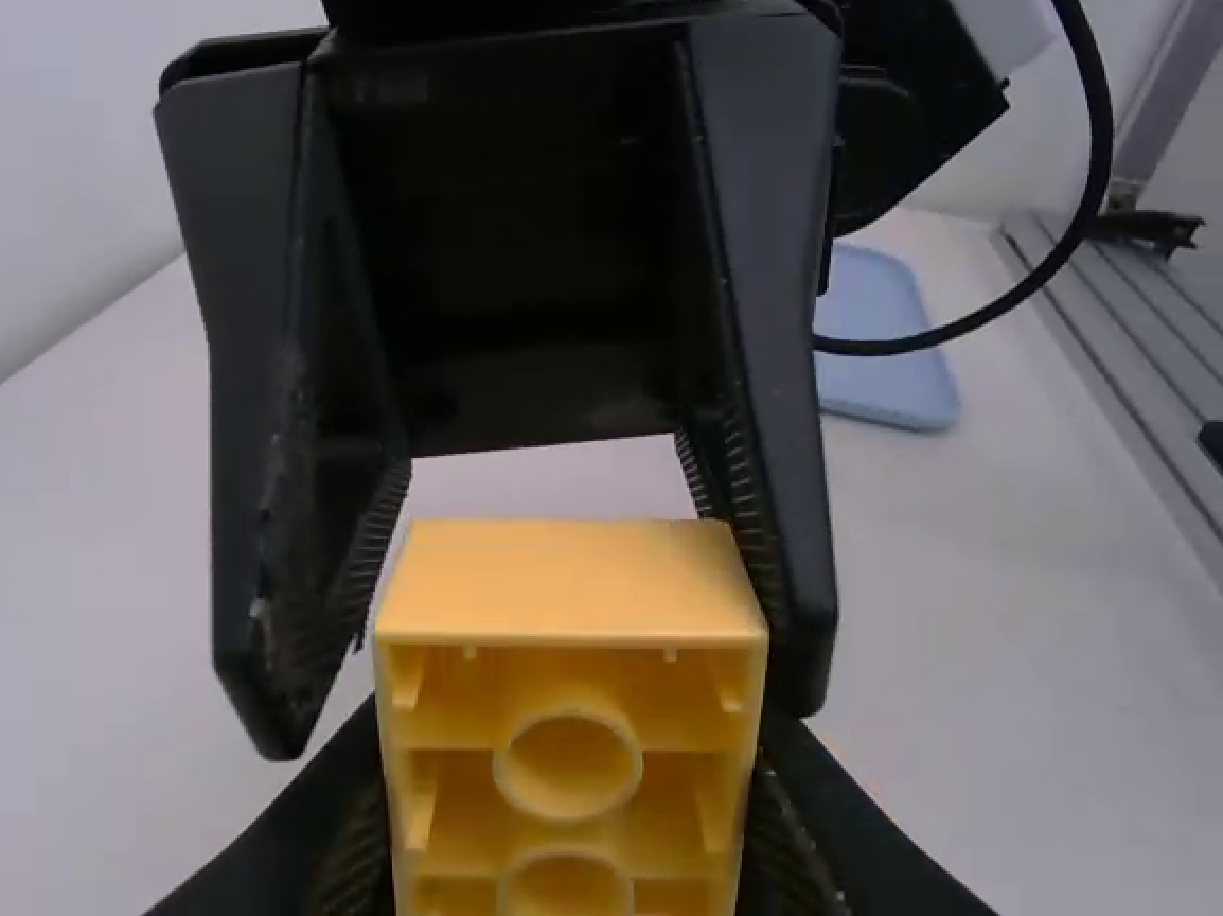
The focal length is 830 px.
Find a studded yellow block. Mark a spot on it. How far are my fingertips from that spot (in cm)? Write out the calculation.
Where the fingertips would meet: at (567, 715), depth ≈ 9.5 cm
Studded yellow block: at (571, 666), depth ≈ 7.0 cm
Ahead = object depth − fingertip depth = 7.0 − 9.5 = -2.5 cm
Right of the fingertips ≈ 0.0 cm
Down from the fingertips ≈ -1.3 cm
Total distance = √(ahead² + right² + down²) = √((-2.5)² + 0.0² + (-1.3)²) = 2.8 cm
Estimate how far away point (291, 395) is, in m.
0.074
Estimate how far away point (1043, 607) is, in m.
0.405
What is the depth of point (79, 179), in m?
0.511
